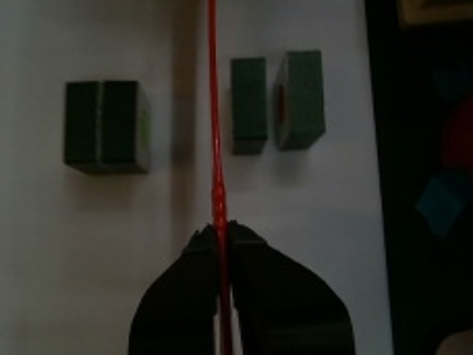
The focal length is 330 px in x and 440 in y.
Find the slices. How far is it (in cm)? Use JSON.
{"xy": [249, 104], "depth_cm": 18.0}
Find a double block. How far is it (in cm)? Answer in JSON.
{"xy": [104, 125], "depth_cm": 17.3}
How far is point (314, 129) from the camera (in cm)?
17.6
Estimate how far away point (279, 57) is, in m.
0.216
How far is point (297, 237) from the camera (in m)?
0.204
